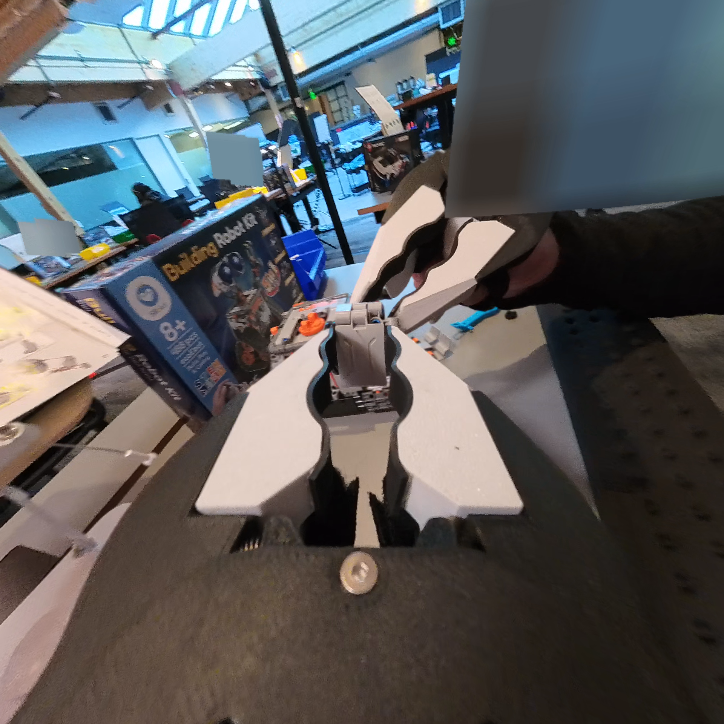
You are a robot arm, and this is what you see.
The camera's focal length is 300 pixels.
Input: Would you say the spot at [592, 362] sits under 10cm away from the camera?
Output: no
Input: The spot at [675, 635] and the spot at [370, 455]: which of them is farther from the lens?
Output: the spot at [370, 455]
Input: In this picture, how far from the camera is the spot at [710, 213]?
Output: about 25.1cm
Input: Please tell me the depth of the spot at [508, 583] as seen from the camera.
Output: about 4.8cm
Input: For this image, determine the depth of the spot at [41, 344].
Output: about 25.6cm
